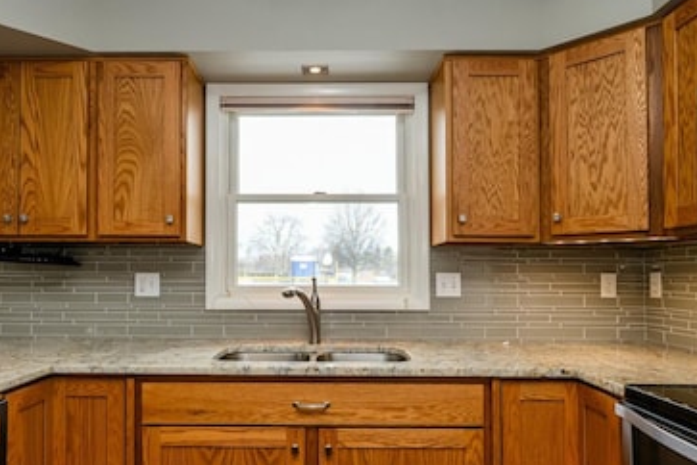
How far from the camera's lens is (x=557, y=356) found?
2.19 m

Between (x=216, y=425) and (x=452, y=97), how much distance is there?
1558 millimetres

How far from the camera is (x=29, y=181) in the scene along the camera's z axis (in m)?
2.22

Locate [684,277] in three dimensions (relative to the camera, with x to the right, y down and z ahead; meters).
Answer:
(1.32, 0.19, 2.44)

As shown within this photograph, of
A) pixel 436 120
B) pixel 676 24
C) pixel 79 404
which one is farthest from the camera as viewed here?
pixel 436 120

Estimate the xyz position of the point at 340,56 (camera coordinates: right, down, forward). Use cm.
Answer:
(-4, -70, 240)

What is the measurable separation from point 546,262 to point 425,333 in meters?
0.62

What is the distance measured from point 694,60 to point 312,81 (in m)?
1.43

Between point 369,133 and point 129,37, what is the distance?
1131 mm

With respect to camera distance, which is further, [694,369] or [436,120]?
[436,120]

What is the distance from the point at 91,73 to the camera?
2.29 meters

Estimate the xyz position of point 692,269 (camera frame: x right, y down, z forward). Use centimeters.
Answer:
(132, 16, 239)

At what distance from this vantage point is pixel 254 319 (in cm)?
258

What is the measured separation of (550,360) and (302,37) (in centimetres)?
153

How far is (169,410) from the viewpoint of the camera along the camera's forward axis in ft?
6.01

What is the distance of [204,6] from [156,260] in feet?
3.56

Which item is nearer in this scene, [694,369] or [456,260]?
[694,369]

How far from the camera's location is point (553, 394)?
6.33 feet

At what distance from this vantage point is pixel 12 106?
224 centimetres

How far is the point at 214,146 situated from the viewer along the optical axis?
8.75ft

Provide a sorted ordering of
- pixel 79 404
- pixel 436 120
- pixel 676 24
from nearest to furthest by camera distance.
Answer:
1. pixel 79 404
2. pixel 676 24
3. pixel 436 120

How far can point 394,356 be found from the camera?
7.76ft

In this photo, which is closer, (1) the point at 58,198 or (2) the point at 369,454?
(2) the point at 369,454
